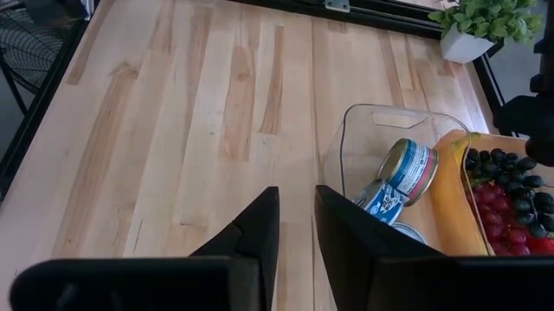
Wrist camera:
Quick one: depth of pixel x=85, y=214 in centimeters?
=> ~32.5 centimetres
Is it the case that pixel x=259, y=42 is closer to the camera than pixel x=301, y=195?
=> No
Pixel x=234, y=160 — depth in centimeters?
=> ~38.9 centimetres
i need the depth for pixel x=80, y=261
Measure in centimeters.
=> ~3.5 centimetres
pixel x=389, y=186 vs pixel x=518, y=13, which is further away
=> Pixel x=518, y=13
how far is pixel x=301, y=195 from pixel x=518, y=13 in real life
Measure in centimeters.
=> ~46.0 centimetres
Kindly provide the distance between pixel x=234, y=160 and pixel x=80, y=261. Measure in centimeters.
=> ~35.6 centimetres
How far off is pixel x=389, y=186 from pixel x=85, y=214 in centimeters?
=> ~35.6 centimetres
